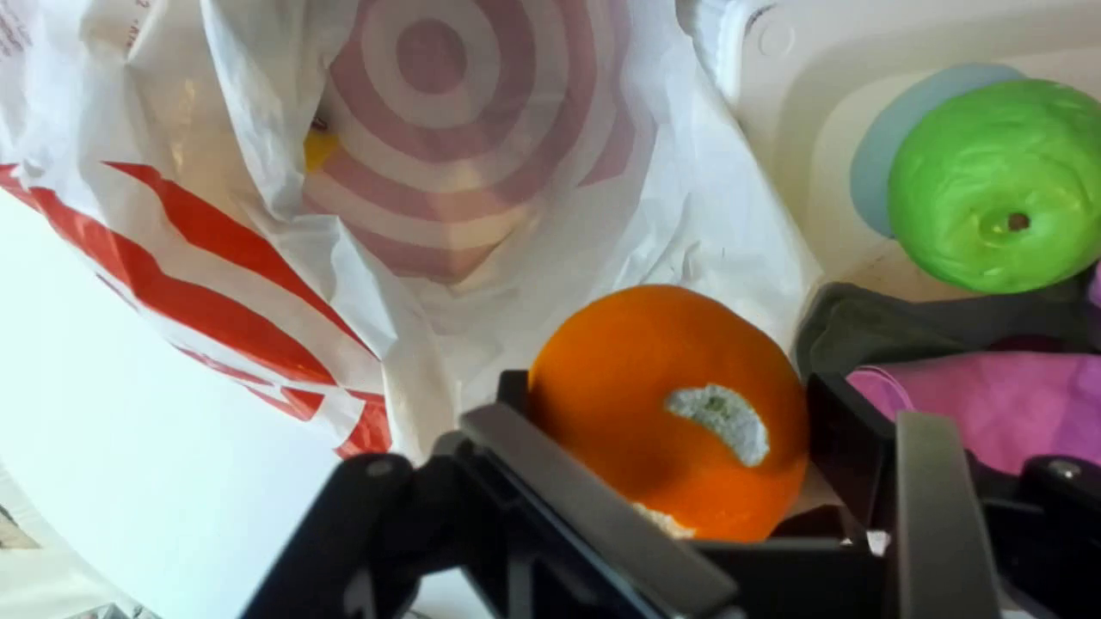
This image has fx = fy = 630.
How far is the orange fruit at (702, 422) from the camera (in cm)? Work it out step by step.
True size ~ 6.7 cm
Edges: (572, 316), (795, 498)
Apparent size = sqrt((795 - 572)**2 + (498 - 316)**2) = 288 px
Depth = focal length * true size / apparent size = 630 * 6.7 / 288 = 14.7 cm
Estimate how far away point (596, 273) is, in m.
0.460
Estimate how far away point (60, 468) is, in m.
0.548
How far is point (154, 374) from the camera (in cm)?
49.4
